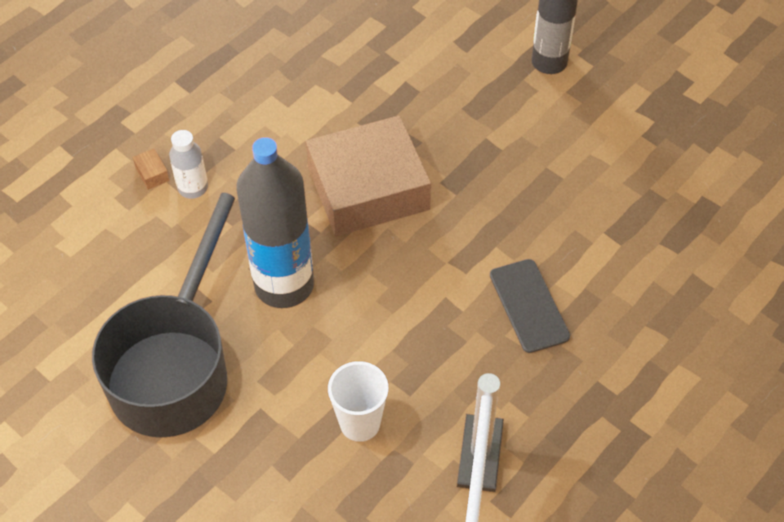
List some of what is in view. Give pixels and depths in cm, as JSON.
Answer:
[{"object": "bottle", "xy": [276, 227], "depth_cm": 161.9}, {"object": "cup", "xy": [358, 395], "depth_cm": 166.9}]

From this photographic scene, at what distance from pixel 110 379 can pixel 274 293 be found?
0.255 metres

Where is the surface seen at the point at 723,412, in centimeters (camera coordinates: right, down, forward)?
(45.1, 20.6, 168.4)

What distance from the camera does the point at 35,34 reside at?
209.0 cm

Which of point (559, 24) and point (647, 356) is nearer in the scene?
point (647, 356)

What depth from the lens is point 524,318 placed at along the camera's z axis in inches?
69.30

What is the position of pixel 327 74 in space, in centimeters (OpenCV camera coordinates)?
(-10.6, -30.6, 203.5)

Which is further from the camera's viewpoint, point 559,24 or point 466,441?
point 559,24

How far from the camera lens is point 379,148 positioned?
73.26 inches

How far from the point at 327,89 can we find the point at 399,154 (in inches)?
9.20

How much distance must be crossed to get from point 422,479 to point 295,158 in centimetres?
57.5

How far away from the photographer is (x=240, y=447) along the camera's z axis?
5.444ft

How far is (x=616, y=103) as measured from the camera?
1996 millimetres

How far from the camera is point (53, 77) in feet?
6.679

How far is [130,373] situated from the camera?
1719 millimetres

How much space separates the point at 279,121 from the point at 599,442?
0.726 metres

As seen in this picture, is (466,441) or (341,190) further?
(341,190)

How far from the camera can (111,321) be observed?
65.66 inches
